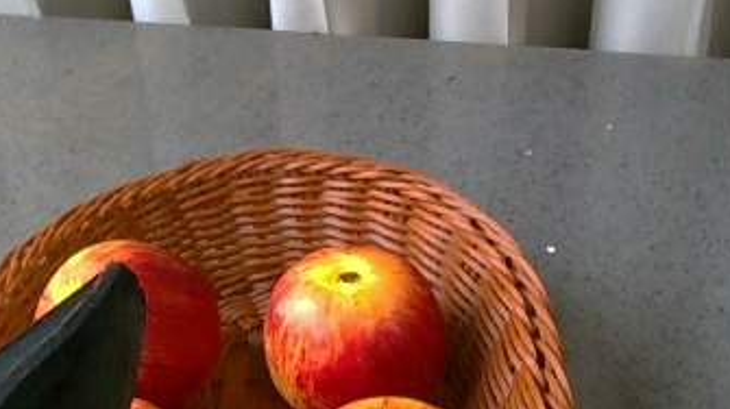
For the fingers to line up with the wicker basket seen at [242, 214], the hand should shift 0.089m left.
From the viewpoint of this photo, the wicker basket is 0.426m away.
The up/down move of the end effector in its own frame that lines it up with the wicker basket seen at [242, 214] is 0.186m down.
